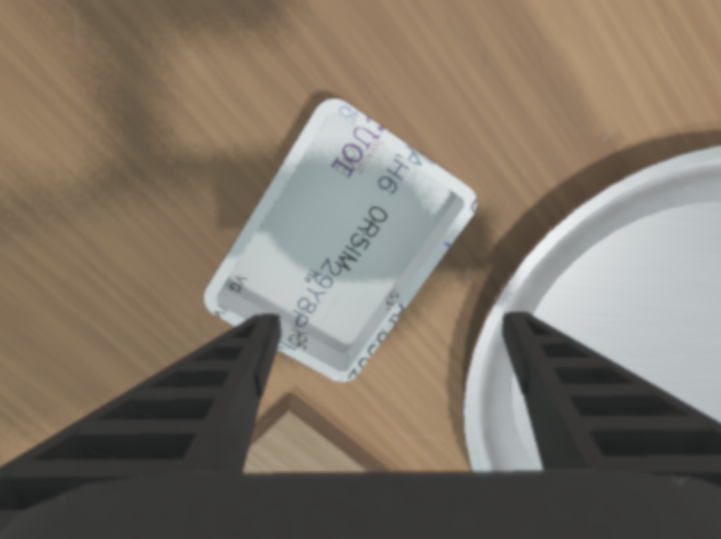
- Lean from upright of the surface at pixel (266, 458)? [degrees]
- 90°.
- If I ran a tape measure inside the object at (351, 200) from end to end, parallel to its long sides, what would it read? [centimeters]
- 6.7 cm.
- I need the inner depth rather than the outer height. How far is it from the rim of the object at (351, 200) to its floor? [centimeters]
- 1.3 cm.
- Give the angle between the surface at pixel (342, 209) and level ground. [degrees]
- 0°.
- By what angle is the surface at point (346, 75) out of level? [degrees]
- 0°.
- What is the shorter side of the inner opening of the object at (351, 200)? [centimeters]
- 4.7 cm.
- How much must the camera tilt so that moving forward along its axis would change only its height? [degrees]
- 18°.
